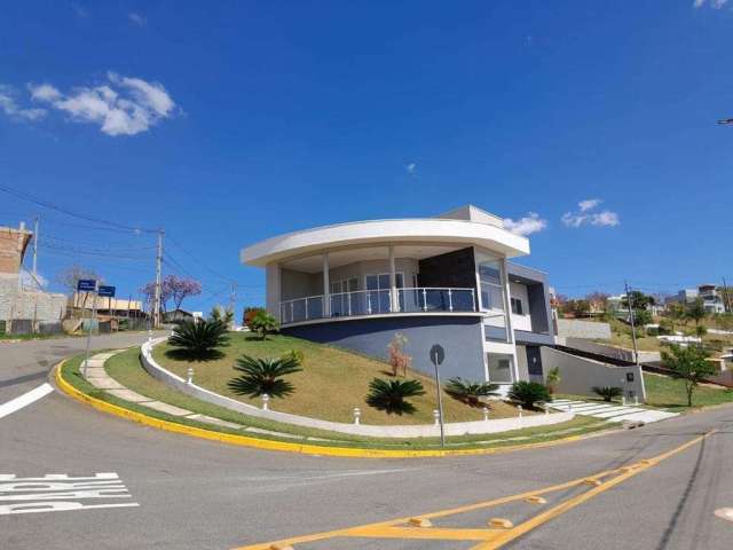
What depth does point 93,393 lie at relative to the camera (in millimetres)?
13336

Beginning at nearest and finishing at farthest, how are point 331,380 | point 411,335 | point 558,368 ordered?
1. point 331,380
2. point 411,335
3. point 558,368

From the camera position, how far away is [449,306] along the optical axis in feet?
72.6

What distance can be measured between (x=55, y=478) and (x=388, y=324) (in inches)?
618

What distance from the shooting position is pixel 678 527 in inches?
200

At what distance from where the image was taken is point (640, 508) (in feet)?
19.4

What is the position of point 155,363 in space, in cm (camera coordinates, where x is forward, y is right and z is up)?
(1739, -741, -311)

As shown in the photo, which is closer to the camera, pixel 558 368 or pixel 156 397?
pixel 156 397

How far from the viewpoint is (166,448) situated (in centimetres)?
938

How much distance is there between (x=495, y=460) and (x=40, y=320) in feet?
145

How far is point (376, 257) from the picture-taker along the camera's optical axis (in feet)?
82.4

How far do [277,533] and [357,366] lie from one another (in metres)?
14.4

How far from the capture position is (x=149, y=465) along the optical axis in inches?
313

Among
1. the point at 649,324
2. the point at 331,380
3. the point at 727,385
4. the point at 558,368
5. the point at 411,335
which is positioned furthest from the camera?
the point at 649,324

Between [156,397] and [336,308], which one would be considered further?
[336,308]

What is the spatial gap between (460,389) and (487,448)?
18.9ft

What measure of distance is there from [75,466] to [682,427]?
19.0 metres

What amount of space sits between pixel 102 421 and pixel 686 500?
11155mm

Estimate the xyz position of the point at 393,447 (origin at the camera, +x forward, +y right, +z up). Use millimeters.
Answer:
(12141, 659, -4218)

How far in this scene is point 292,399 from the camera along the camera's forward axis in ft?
50.3

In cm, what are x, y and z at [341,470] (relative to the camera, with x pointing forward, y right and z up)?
(905, -45, -356)

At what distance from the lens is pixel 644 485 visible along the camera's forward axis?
24.2 ft

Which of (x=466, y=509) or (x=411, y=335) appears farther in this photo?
(x=411, y=335)
